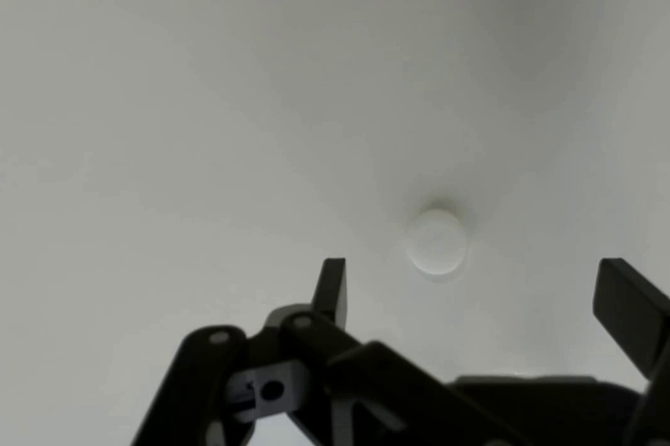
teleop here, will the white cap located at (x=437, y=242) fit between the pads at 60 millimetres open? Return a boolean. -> true
